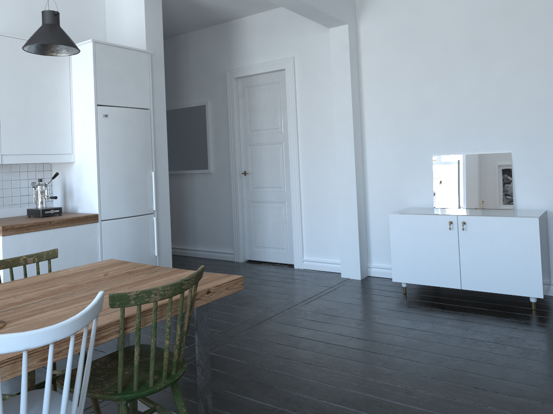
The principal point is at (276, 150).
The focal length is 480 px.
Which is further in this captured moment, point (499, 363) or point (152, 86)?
point (152, 86)

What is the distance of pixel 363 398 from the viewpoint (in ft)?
8.10

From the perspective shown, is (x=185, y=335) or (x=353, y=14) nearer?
(x=185, y=335)

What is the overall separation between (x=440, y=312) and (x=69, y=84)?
3677 millimetres

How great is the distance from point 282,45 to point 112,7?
6.33 feet

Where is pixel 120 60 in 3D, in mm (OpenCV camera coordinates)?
(-1412, -817, 4295)

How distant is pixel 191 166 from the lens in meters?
6.52

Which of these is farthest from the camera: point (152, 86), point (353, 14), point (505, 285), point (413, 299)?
point (353, 14)

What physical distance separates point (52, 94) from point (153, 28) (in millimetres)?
1186

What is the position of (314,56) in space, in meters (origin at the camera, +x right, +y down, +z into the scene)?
(0.43, -1.07, 5.41)

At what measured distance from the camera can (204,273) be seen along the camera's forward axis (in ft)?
7.72

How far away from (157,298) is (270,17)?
4.60 m

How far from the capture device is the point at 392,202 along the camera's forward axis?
4.88m

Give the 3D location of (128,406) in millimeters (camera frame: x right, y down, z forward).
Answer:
(-767, 1331, 2471)

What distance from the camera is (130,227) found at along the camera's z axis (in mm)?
4262

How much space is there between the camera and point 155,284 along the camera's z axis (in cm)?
217

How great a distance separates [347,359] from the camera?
295 centimetres

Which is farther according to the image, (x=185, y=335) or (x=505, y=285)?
(x=505, y=285)

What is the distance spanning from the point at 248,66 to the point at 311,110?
1.08m

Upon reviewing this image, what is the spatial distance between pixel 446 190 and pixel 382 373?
225 centimetres

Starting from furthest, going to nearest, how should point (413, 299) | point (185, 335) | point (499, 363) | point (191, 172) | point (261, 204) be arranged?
point (191, 172) → point (261, 204) → point (413, 299) → point (499, 363) → point (185, 335)

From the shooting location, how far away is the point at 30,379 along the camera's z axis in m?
2.10

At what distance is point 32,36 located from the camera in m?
3.34
